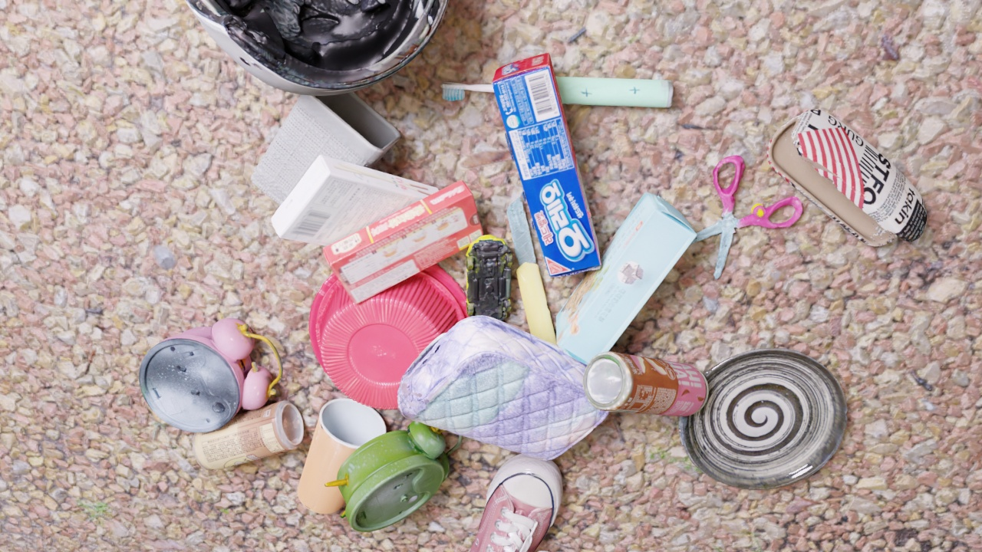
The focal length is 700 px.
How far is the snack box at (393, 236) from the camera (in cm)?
70.0
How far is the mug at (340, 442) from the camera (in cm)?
82.2
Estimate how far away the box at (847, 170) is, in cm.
68.0
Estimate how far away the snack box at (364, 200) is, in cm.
67.8
